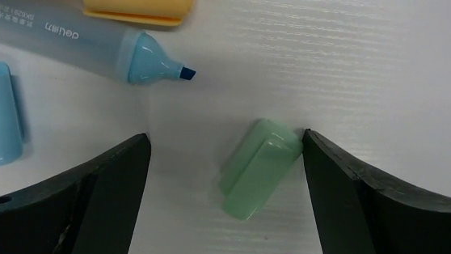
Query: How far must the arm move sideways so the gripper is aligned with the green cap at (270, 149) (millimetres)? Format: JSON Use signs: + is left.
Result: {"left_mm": -20}
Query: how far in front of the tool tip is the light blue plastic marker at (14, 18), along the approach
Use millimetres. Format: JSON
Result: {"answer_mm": 25}
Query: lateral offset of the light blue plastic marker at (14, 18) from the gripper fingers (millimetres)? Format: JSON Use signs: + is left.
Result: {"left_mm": 83}
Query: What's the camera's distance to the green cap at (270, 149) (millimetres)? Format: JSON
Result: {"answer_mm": 141}
